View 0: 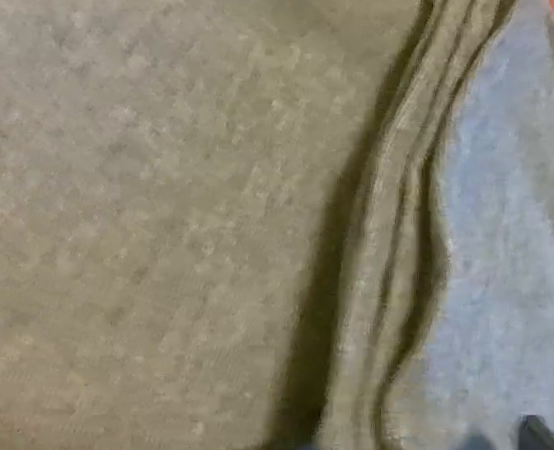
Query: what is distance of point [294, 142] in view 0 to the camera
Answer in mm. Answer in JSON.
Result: {"result_mm": 184}
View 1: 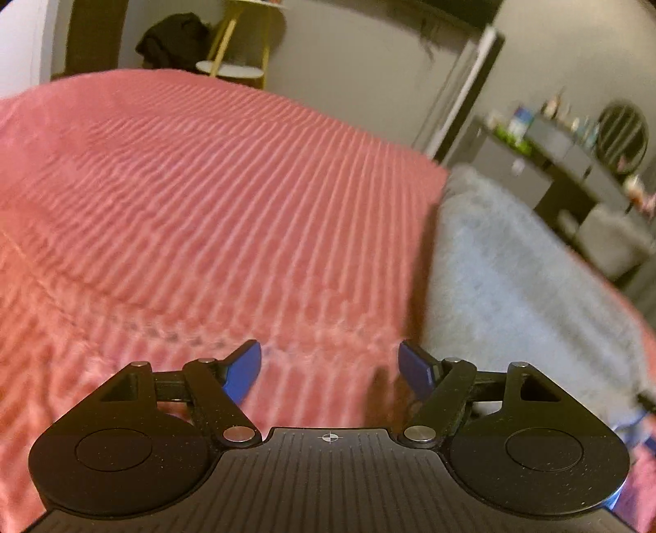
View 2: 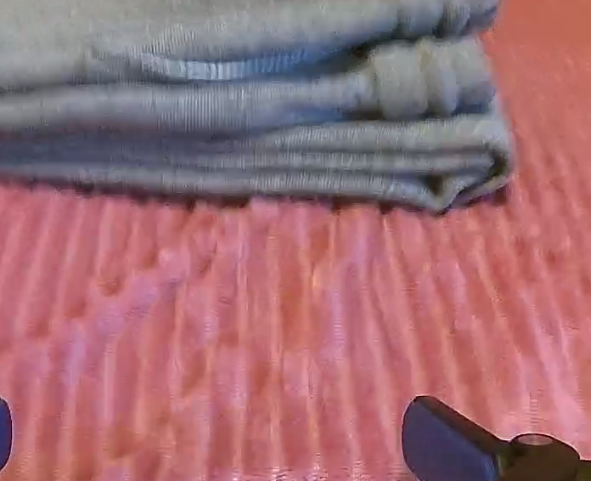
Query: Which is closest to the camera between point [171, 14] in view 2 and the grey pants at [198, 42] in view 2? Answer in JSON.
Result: {"result": "grey pants at [198, 42] in view 2"}
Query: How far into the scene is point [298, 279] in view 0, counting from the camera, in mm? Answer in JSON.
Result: {"result_mm": 165}
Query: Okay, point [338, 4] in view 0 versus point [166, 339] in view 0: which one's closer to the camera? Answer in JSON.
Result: {"result": "point [166, 339] in view 0"}
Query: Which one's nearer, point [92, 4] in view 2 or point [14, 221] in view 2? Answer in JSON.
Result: {"result": "point [14, 221] in view 2"}
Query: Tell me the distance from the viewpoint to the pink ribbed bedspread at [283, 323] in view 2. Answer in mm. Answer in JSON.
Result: {"result_mm": 225}
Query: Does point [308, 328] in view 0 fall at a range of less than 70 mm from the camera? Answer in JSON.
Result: {"result": false}
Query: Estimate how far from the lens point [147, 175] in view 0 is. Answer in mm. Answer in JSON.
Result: {"result_mm": 165}
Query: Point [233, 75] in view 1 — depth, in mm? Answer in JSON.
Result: {"result_mm": 1285}
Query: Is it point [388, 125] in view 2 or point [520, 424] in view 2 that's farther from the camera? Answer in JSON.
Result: {"result": "point [388, 125] in view 2"}
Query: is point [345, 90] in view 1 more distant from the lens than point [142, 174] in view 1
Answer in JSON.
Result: {"result": true}
